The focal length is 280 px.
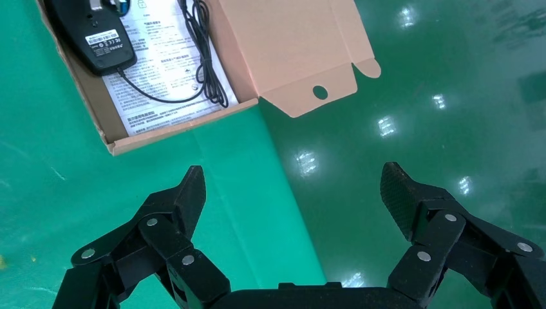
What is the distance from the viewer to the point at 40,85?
28.9 centimetres

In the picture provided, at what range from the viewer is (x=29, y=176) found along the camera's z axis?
0.274m

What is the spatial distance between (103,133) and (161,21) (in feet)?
0.526

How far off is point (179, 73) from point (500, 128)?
942 mm

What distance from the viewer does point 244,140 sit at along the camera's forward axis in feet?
1.315

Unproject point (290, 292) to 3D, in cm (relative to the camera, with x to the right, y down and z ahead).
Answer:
(0.4, 3.3, 6.9)

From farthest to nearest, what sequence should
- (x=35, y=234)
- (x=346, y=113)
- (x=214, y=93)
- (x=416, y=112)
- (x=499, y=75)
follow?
(x=499, y=75) > (x=416, y=112) > (x=346, y=113) > (x=214, y=93) > (x=35, y=234)

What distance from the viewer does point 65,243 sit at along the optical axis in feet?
0.922

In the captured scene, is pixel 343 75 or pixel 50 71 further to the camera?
pixel 343 75

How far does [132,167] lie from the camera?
1.057ft

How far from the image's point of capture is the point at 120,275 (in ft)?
0.297

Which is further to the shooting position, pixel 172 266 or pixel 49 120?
pixel 49 120

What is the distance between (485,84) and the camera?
2.731 feet

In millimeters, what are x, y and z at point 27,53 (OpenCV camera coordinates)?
(-255, -108, 287)

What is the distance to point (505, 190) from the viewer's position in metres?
0.802

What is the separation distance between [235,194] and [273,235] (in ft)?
0.275

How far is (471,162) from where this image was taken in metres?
0.730

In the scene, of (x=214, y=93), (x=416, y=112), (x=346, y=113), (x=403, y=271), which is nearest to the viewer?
(x=403, y=271)

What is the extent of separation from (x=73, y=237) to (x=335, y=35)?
16.46 inches

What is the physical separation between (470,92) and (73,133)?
0.921m

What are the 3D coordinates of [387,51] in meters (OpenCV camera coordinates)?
(0.242, -0.230, 0.602)

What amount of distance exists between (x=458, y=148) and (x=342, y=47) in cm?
48.0

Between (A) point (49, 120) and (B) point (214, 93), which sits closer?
(A) point (49, 120)
